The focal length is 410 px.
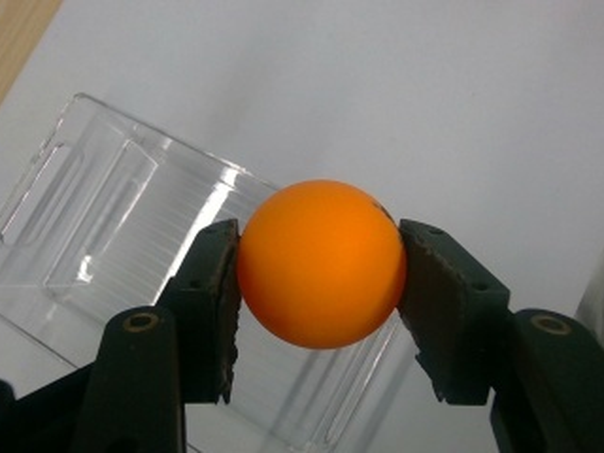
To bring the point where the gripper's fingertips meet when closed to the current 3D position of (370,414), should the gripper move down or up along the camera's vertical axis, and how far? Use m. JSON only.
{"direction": "down", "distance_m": 0.132}

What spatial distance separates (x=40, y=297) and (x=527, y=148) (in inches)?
16.36

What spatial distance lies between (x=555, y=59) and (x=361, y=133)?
6.36 inches

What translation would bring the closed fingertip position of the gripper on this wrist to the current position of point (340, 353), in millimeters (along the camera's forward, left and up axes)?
(199, -25, -89)

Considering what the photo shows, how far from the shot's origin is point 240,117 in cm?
34.6

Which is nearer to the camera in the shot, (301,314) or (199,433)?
(301,314)

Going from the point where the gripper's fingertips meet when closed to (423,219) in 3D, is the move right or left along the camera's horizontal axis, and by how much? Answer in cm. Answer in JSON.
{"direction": "right", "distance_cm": 9.0}

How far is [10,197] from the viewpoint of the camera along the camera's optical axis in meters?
0.348

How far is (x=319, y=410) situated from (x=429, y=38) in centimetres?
30.9

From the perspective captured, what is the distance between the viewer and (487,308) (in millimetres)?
65

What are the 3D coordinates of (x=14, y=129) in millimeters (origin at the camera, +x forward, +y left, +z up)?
(362, 265, 90)

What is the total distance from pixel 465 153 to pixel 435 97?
0.171ft

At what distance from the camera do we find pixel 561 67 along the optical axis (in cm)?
32.8

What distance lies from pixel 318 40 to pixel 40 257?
30.4 centimetres

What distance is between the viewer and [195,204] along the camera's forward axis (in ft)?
1.107

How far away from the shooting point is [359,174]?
1.086ft

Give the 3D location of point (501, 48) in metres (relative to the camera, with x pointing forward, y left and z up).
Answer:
(0.335, -0.160, 0.143)

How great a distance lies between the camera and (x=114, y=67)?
363 mm

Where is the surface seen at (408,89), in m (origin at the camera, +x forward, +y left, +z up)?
(0.337, -0.086, 0.111)

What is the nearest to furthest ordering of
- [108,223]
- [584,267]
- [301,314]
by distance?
[301,314] < [584,267] < [108,223]

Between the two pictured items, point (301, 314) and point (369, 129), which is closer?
point (301, 314)

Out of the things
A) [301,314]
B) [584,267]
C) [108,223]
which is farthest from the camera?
[108,223]

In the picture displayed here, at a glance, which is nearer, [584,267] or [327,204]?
[327,204]

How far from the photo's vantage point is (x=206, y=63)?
356 mm

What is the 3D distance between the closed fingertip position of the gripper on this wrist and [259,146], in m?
0.243

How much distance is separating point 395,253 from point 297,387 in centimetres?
25.8

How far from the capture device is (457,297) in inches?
2.65
